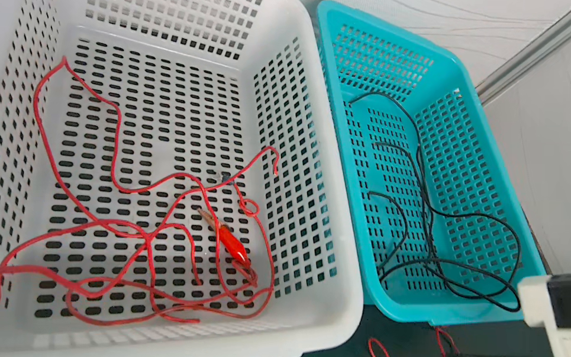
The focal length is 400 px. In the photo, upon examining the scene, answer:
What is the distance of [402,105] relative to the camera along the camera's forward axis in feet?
2.00

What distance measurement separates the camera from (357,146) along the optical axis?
53.7 cm

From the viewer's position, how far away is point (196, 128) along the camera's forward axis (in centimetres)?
42.6

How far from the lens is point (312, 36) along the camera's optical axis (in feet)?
1.37

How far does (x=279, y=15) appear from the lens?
0.44m

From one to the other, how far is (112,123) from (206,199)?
10.9cm

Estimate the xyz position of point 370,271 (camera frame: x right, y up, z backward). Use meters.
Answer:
(0.069, -0.070, -0.320)

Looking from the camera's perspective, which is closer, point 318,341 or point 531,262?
point 318,341

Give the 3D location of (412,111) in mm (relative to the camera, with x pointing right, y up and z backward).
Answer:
(202, 99, -612)

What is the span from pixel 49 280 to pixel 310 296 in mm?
197

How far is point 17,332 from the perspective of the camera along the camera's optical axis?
278mm

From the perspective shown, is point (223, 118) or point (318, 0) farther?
point (318, 0)

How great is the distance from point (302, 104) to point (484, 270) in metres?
0.29

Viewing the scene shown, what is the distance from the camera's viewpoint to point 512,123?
728 mm

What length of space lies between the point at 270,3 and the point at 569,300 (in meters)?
0.37

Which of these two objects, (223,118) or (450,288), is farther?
(450,288)

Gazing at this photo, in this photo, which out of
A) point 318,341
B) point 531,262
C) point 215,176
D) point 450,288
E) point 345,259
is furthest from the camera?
point 450,288

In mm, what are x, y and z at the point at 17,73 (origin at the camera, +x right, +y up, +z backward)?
(-187, 69, -291)

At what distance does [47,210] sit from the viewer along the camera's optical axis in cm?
32.6

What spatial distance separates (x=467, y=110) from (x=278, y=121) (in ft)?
0.94

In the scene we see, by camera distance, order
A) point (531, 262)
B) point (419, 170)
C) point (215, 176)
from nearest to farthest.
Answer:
point (215, 176) < point (531, 262) < point (419, 170)

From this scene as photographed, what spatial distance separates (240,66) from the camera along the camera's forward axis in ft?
1.57

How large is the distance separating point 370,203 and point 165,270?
0.864ft
